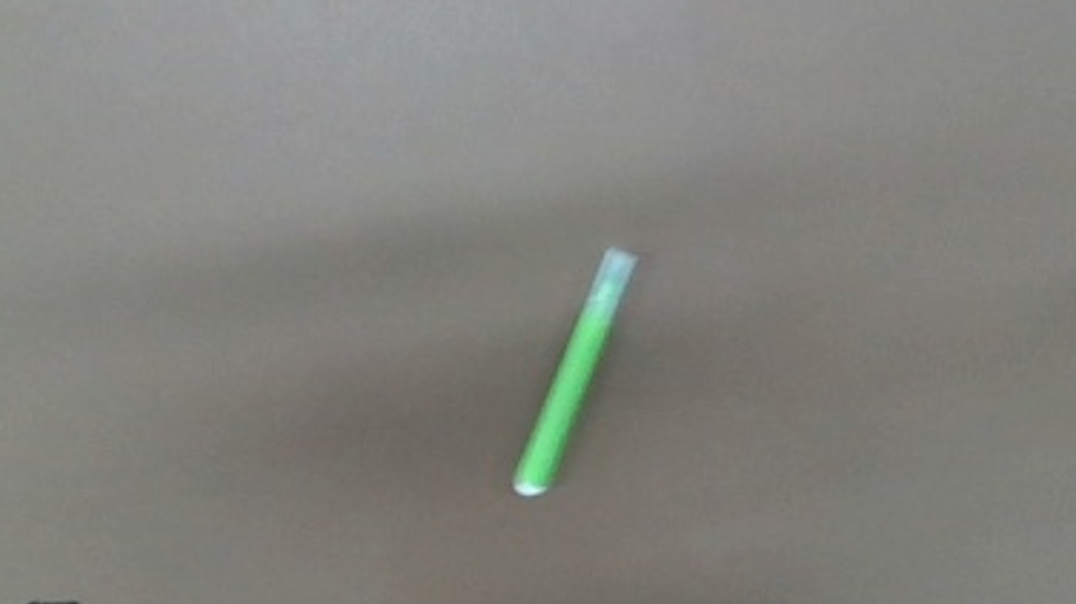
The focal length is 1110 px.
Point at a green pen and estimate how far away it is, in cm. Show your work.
Position in the image: (576, 370)
Edge pixels: (526, 497), (624, 252)
Size in the image = √((624 - 526)² + (497 - 252)²) = 264 px
Physical size ≈ 13.4 cm
Depth = focal length × physical size / size in the image = 1110 × 13.4 / 264 = 56.3 cm
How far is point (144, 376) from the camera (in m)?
0.554
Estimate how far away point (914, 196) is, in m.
0.547
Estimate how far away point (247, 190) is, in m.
0.539
